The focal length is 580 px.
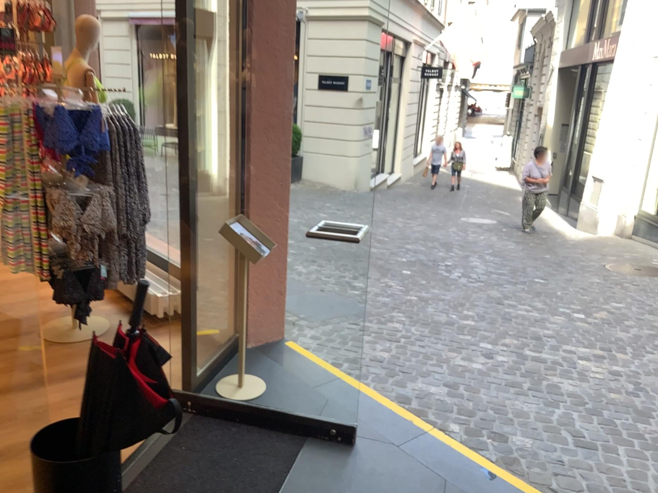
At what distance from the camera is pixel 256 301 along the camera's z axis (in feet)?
11.1

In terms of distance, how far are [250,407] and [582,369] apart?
236 cm

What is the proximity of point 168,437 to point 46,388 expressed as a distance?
852mm

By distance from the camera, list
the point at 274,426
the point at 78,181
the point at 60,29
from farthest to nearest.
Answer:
the point at 60,29 > the point at 78,181 > the point at 274,426

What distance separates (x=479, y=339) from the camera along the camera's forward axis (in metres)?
4.38

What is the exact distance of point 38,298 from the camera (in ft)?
13.2

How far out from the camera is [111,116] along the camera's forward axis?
3.08m

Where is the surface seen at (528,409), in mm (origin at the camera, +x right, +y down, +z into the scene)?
(1073, 882, 3173)

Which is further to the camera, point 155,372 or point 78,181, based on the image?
point 78,181

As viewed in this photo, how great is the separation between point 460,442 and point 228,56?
223cm

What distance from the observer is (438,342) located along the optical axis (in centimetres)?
422

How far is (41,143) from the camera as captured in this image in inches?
121

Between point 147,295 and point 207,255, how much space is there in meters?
0.62

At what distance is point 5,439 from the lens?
2478 millimetres

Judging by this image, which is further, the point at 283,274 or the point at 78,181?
the point at 283,274

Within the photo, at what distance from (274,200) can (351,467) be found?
60.1 inches

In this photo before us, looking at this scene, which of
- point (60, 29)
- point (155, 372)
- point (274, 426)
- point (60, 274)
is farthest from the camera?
point (60, 29)

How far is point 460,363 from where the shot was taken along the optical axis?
3.81 meters

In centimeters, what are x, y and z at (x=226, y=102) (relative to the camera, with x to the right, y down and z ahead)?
(-55, -77, 311)

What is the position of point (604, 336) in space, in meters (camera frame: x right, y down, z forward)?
(2.22, 0.73, 4.76)

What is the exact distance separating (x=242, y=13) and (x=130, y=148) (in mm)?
974

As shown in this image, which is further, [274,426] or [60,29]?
[60,29]

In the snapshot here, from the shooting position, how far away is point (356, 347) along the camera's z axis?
12.9 feet
